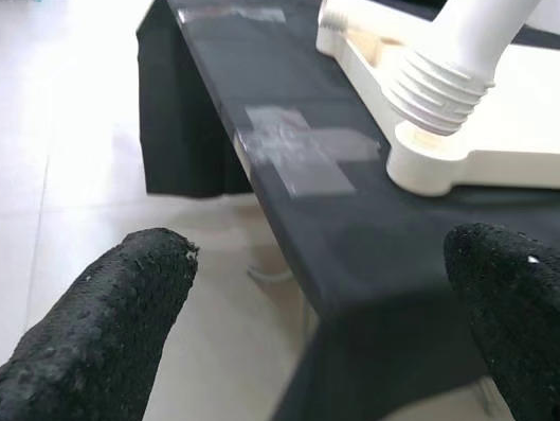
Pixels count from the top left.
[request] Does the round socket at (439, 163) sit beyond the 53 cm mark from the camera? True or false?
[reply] False
